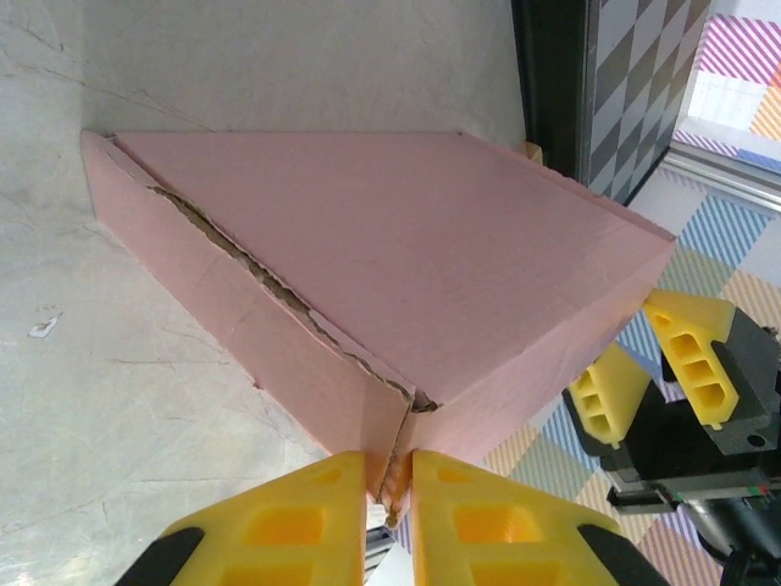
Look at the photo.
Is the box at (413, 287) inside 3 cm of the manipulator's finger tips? No
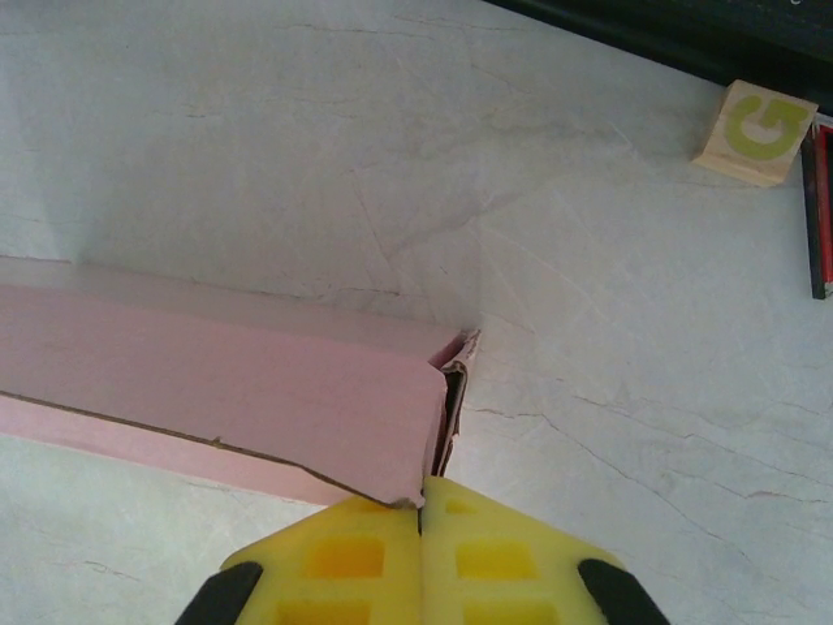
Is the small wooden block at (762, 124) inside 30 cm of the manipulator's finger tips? Yes
